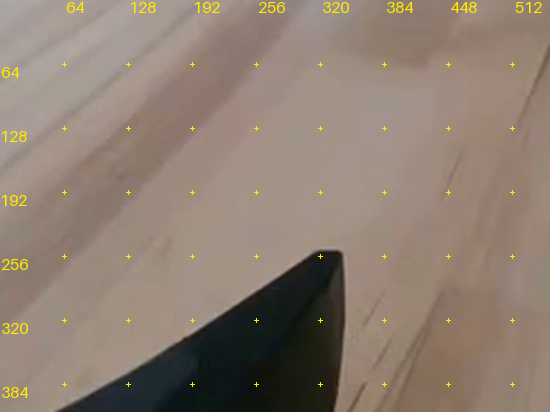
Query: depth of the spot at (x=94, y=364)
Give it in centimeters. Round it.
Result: Roughly 21 cm.
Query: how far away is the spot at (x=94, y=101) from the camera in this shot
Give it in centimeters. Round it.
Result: Roughly 30 cm.
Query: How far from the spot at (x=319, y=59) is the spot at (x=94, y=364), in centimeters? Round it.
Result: Roughly 16 cm.
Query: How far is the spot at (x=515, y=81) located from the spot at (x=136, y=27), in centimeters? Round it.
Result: Roughly 17 cm.
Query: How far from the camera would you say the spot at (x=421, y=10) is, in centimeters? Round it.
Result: Roughly 33 cm.
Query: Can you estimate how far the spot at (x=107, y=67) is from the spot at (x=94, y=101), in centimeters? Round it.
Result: Roughly 2 cm.
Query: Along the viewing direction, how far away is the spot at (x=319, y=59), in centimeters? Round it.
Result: Roughly 31 cm.
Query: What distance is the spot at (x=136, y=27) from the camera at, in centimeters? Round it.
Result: Roughly 34 cm.
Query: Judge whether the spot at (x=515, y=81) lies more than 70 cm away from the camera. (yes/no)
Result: No.
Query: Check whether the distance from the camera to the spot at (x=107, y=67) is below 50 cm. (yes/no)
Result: Yes.
